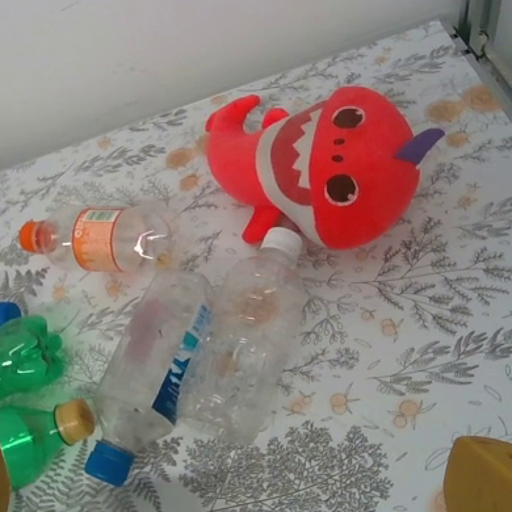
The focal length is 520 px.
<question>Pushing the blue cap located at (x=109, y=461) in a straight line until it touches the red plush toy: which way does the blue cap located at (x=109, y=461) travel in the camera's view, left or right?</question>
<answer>right</answer>
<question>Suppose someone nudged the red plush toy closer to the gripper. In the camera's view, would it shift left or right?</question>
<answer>left</answer>
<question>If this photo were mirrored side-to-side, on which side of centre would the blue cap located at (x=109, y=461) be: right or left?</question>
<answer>right</answer>
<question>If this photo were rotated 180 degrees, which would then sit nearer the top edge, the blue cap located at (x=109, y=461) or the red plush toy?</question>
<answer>the blue cap</answer>
